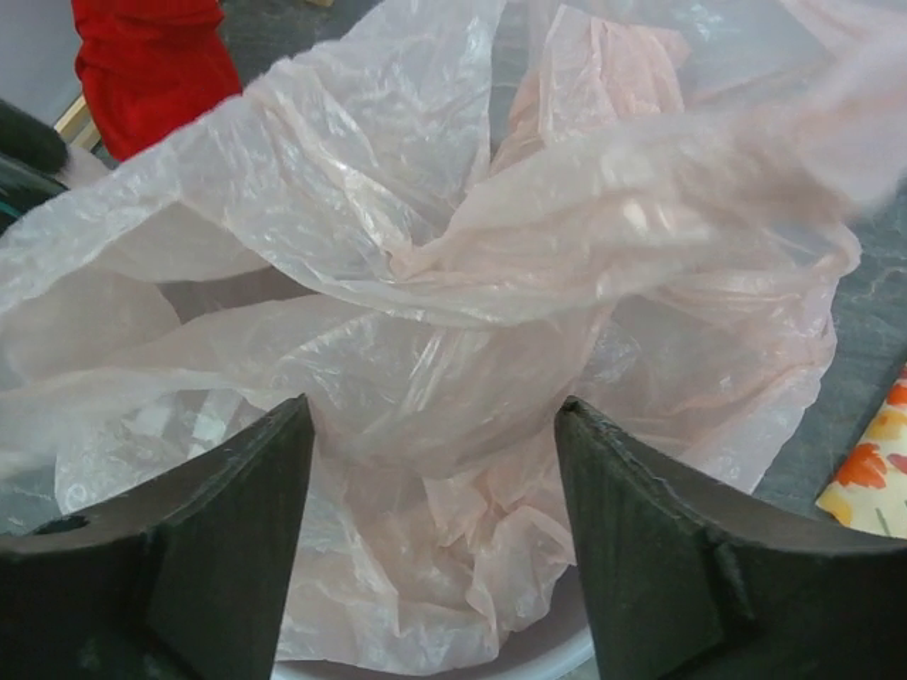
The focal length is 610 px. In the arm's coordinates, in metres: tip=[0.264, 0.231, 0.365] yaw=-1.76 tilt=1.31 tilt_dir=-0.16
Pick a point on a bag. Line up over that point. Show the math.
Bag: at (315, 254)
Spot straight below the gripper: (432, 410)
Gap right in the picture ≈ -0.024 m
Gap up in the picture ≈ 0.031 m
Picture right, in the arm's axes = (cos(yaw), sin(yaw)) = (cos(-1.76), sin(-1.76)) = (-0.188, -0.982)
Picture up, in the arm's axes = (-sin(yaw), cos(yaw)) = (0.982, -0.188)
Move = gap right × picture right + gap up × picture up = -0.024 × (-0.188, -0.982) + 0.031 × (0.982, -0.188) = (0.035, 0.018) m
Goal = tip + move = (0.264, 0.231) + (0.035, 0.018) = (0.299, 0.249) m
Length of the move = √(0.035² + 0.018²) = 0.039 m
Lined up before the move (within 0.02 m)? 0.039 ≥ 0.02, so no
